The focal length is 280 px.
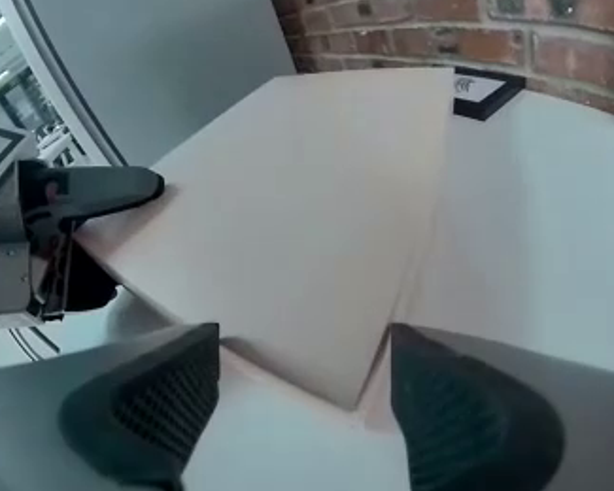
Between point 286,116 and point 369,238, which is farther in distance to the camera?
point 286,116

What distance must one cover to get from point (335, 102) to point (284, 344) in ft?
0.534

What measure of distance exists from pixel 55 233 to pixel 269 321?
18.6 centimetres

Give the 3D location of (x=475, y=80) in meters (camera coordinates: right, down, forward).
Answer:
(0.230, -0.213, 0.308)

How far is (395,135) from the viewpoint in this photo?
5.72 inches

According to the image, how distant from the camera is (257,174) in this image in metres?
0.148

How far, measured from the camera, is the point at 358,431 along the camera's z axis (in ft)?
0.495

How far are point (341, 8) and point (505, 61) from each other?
1.185ft

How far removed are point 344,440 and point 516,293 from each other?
135 millimetres

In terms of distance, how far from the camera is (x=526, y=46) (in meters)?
0.239

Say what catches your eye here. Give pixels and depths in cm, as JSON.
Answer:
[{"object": "board", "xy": [286, 220], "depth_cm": 13.0}]

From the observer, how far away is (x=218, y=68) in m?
0.562

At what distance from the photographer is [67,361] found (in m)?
0.059

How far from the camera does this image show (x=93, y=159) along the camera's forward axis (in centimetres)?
53.9

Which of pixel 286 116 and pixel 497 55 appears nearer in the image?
pixel 286 116

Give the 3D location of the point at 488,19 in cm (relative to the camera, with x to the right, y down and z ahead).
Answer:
(23.5, -27.3, 25.3)

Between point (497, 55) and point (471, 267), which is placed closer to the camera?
point (471, 267)

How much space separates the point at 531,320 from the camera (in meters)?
0.149
